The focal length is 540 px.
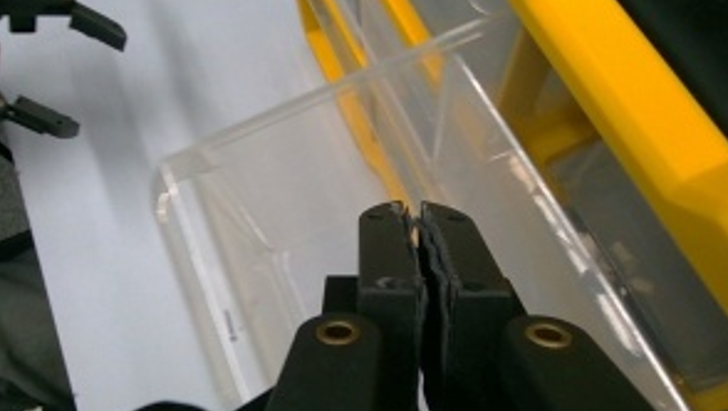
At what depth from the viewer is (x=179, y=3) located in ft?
1.716

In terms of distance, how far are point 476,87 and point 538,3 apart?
2.3cm

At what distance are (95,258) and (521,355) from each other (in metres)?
0.431

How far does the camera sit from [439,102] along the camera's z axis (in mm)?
156

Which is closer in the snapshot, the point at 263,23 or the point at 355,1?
the point at 355,1

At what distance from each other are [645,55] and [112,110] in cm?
46.8

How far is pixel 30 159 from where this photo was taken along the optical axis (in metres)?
0.463

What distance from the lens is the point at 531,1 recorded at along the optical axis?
121mm

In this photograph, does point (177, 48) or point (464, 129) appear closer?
point (464, 129)

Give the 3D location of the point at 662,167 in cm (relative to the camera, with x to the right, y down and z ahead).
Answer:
(5.7, -0.7, 10.3)

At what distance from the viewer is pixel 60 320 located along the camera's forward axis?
408mm

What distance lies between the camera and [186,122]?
1.544 feet

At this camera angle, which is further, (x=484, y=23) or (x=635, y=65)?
(x=484, y=23)

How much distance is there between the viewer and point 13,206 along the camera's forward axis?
1.179 m

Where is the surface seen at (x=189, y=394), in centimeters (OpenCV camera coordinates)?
(-12.5, 13.6, 38.2)

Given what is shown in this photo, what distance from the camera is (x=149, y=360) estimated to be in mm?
393

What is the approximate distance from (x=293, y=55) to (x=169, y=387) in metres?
0.298
